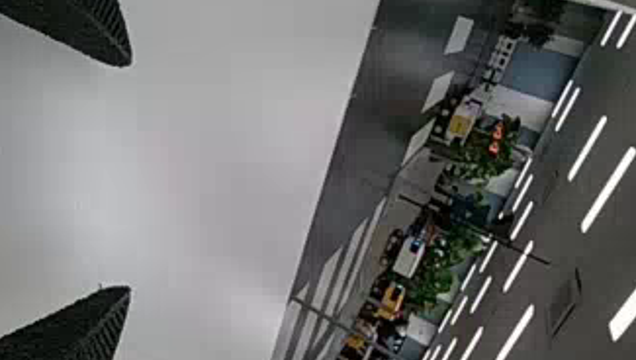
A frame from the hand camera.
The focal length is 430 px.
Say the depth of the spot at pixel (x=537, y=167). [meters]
Approximately 10.07m
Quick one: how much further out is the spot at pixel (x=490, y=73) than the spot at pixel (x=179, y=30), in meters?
Approximately 10.29m
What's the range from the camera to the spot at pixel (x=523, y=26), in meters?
Approximately 10.49m
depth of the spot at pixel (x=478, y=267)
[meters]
Approximately 10.24m
